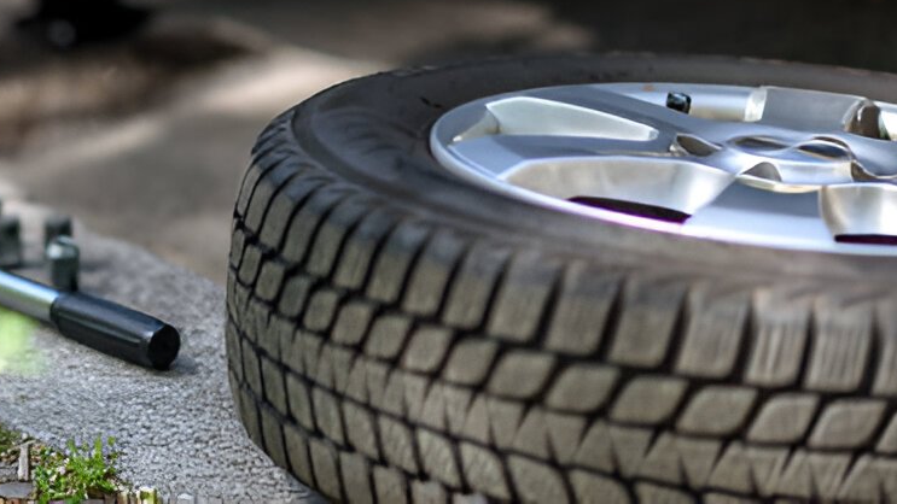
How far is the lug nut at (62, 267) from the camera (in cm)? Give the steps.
Edges: (62, 235), (62, 292)
Actual size ≈ 4.0 cm
Size in the image = 292 − 235 = 57 px
Focal length ≈ 3510 px
Depth = focal length × actual size ÷ size in the image = 3510 × 4.0 ÷ 57 = 246.3 cm
